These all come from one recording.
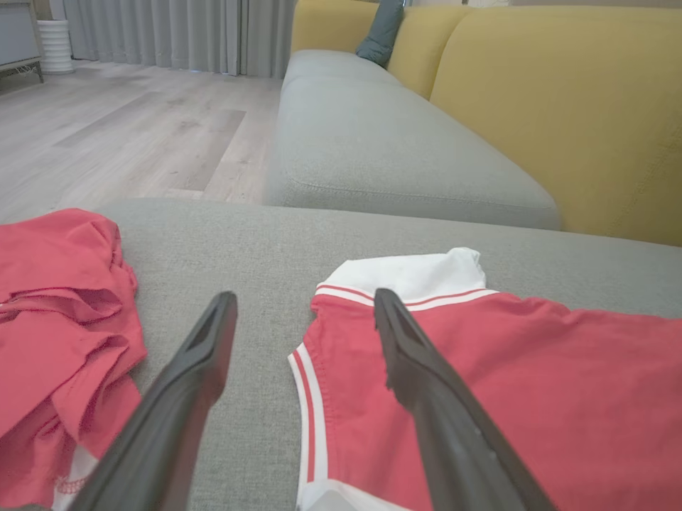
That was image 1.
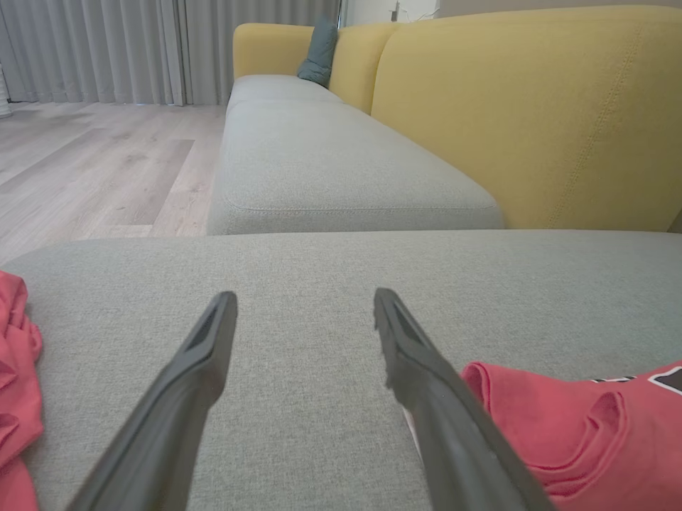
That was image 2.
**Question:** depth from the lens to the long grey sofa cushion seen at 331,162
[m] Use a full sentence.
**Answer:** In this image, the depth of the long grey sofa cushion seen at 331,162 is roughly 0.71m.

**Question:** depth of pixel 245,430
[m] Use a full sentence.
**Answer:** Pixel 245,430 sits 0.19m from the camera.

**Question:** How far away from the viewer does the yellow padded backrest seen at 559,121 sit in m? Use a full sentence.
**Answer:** Along the camera's viewing axis, the yellow padded backrest seen at 559,121 is 0.64m out.

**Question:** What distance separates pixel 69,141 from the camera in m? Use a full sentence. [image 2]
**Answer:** The distance from the camera to pixel 69,141 is 1.93m.

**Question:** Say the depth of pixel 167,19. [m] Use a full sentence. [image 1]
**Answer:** The depth at pixel 167,19 is 3.02m.

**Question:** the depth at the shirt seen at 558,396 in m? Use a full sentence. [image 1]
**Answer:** The shirt seen at 558,396 lies at roughly 0.24m from the camera.

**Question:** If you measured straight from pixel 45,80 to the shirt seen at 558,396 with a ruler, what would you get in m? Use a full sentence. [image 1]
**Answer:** In the real scene, pixel 45,80 and the shirt seen at 558,396 are separated by 3.38m, point to point.

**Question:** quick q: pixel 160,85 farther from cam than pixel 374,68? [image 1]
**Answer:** yes

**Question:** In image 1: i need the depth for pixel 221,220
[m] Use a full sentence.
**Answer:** Pixel 221,220 sits 0.39m from the camera.

